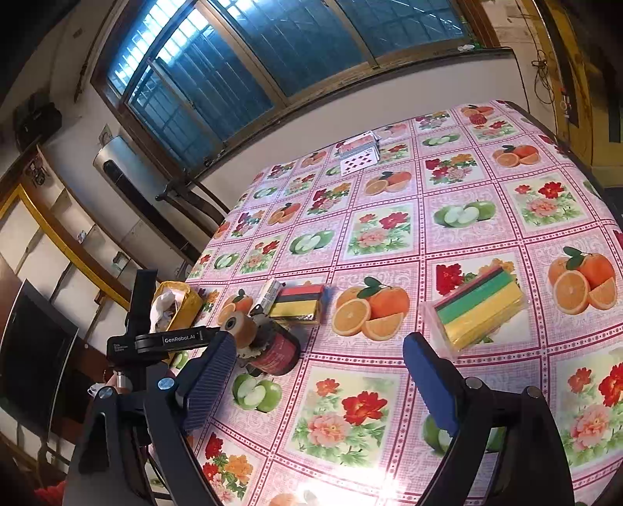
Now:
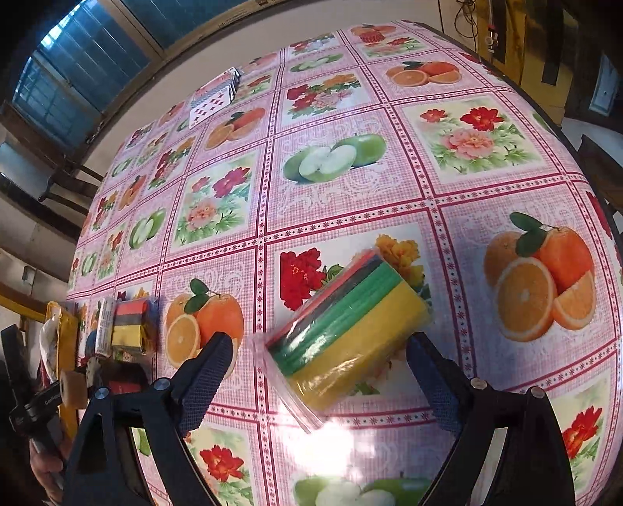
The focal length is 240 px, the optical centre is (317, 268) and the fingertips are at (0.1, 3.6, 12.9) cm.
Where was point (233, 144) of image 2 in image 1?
[391, 195]
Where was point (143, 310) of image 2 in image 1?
[320, 291]
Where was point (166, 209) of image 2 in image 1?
[334, 230]
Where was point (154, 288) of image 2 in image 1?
[324, 281]
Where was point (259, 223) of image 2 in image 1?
[420, 247]
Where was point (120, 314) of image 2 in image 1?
[286, 294]
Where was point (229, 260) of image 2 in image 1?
[399, 267]
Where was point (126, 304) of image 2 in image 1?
[294, 288]
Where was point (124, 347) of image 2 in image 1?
[287, 317]
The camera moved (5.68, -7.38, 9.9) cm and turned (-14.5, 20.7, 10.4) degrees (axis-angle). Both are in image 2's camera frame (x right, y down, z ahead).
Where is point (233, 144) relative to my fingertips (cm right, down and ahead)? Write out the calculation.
Match in image 1: (391, 195)
Lens distortion: too large to triangulate
Depth by eye ≈ 24.0 cm
Right of the camera ≈ -9.8 cm
Down from the camera ≈ -14.3 cm
From the fingertips = (right, down, depth) - fingertips = (-9.8, -14.3, 24.0) - (0.1, 3.6, 12.9) = (-9.9, -17.9, 11.1) cm
Between the fingers? no
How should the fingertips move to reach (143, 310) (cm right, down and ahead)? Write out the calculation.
Match in image 1: (320, 291)
Lens distortion: too large to triangulate
Depth by eye ≈ 17.1 cm
Right of the camera ≈ -15.7 cm
Down from the camera ≈ 3.8 cm
From the fingertips = (right, down, depth) - fingertips = (-15.7, 3.8, 17.1) - (0.1, 3.6, 12.9) = (-15.8, 0.2, 4.2) cm
Between the fingers? no
